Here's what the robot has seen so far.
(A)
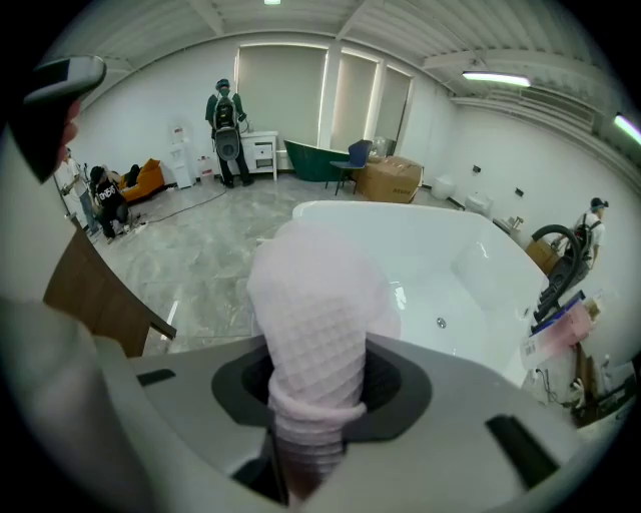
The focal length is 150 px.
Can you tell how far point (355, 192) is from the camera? 2.40 m, roughly.
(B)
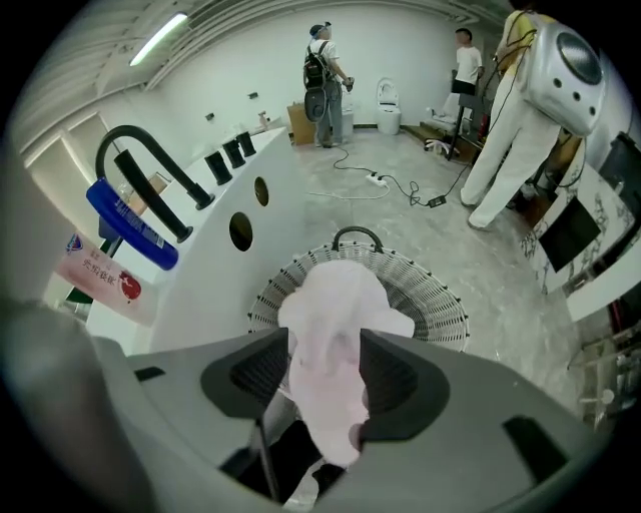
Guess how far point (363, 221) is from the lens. It's roughly 1.00 m from the lens.
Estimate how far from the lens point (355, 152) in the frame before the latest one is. Close to 2.11 m.
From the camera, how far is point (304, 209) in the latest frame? I'd estimate 1.14 m.
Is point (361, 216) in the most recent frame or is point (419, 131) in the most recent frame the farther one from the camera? It's point (419, 131) in the most recent frame.
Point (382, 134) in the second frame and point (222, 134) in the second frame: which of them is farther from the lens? It's point (222, 134) in the second frame.
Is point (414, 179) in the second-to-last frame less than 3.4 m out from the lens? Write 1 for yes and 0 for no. 1
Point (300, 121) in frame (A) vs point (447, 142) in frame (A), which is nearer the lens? Point (300, 121) in frame (A) is in front.
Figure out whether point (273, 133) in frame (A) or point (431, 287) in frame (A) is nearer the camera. The closer one is point (431, 287) in frame (A).
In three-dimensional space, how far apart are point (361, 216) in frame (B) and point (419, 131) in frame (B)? Around 2.71 m, point to point.
